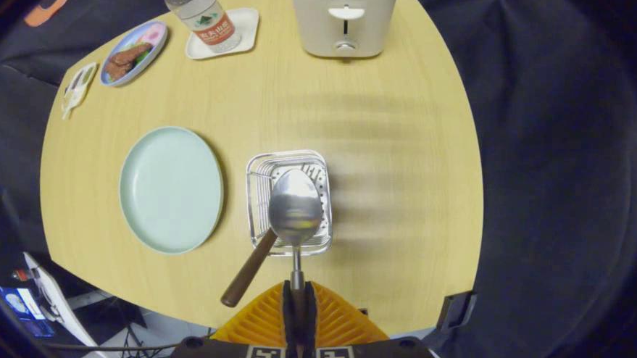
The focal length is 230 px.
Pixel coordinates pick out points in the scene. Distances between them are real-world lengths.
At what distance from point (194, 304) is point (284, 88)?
0.41 metres

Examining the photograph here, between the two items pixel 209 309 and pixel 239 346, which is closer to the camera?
pixel 239 346

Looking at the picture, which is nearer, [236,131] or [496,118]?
[236,131]

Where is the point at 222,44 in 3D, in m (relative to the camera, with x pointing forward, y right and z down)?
(0.291, -0.151, -0.251)

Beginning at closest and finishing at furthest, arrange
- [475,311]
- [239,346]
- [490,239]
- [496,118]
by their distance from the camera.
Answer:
[239,346] < [475,311] < [490,239] < [496,118]

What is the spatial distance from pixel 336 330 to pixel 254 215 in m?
0.23

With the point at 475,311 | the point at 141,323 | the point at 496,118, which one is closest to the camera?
the point at 475,311

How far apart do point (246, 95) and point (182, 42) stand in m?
0.24

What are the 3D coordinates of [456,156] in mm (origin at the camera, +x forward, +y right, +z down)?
(286, 195, -36)

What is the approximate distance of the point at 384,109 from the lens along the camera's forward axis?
29.7 centimetres

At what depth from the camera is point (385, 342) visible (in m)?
0.06

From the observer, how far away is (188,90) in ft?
1.03

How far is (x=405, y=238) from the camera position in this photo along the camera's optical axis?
0.28 meters

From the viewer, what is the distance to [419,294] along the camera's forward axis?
0.27 m

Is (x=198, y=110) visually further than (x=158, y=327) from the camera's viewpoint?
No

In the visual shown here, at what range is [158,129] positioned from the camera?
0.28m

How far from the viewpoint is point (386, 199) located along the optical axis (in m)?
0.28

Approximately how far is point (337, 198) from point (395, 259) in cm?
12.0

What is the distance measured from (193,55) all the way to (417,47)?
39.0cm

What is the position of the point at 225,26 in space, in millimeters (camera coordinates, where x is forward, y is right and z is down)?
(255, -135, -266)

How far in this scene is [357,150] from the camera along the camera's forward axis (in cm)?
29.3

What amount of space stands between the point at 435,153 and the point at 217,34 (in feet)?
1.23

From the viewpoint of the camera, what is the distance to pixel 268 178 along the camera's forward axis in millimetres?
287
